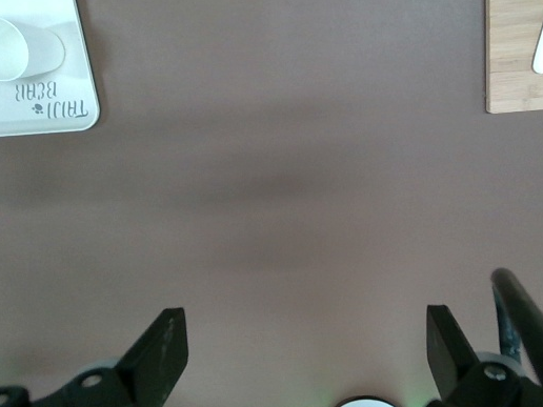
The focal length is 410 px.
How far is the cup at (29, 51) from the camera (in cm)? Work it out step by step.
Actual span ≈ 6.4 cm
Edge pixels: (29, 25), (29, 76)
Span in pixels = 76 - 25 = 51 px
Depth = focal length · actual span / span in pixels = 410 · 6.4 / 51 = 51.5 cm
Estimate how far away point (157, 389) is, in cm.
12.4
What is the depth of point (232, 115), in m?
0.581
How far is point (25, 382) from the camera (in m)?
0.721
